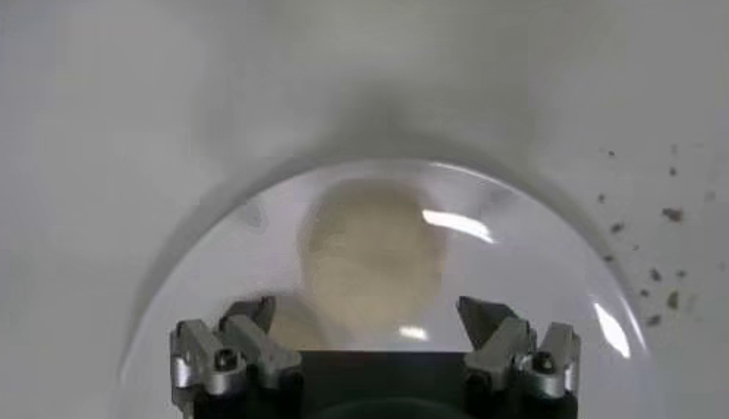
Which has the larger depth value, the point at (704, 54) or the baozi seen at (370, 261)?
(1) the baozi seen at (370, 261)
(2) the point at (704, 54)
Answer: (2)
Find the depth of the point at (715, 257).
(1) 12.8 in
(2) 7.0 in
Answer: (1)
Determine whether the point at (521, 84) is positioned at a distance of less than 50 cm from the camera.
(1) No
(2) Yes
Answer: (2)
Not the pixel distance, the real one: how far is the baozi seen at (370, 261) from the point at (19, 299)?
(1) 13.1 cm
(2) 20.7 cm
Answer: (2)
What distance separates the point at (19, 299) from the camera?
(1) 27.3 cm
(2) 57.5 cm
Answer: (1)
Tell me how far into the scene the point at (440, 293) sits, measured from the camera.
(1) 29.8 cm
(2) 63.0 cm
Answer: (1)
